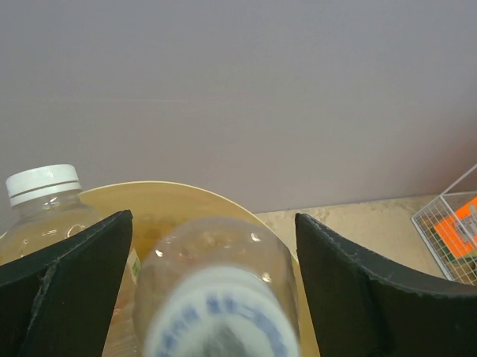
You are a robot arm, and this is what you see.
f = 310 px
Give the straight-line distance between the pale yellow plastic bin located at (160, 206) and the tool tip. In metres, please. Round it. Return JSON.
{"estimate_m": 0.13}
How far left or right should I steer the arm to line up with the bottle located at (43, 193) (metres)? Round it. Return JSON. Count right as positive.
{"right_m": -0.10}
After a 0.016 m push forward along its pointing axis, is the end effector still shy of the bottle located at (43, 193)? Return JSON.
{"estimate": true}
